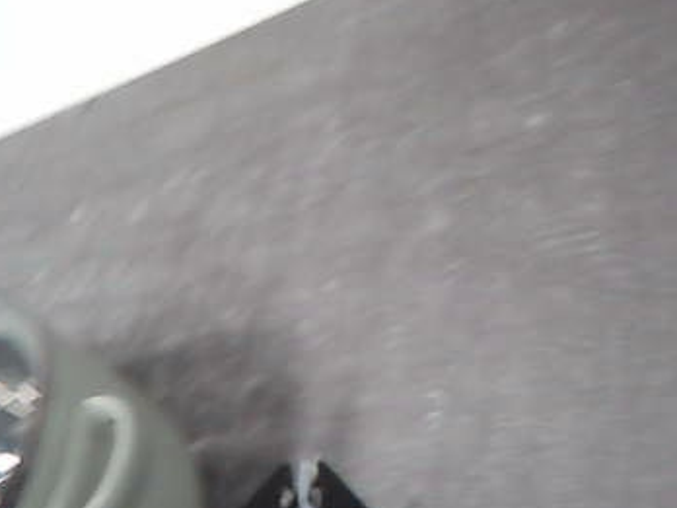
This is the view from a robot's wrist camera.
How distant is the surface at x=242, y=448 from the surface at x=374, y=111?
Answer: about 26.9 cm
At what distance from the camera does the surface at x=637, y=145 appear?
Answer: about 48.1 cm
camera-to-surface at x=166, y=61 minus camera-to-surface at x=374, y=111?
Answer: about 24.9 cm
Quick one: depth of the surface at x=242, y=448?
Answer: about 47.6 cm
Verify: the surface at x=279, y=487 has smaller depth from the camera than the surface at x=629, y=382.
Answer: yes
distance camera the surface at x=641, y=131
Answer: about 48.6 cm
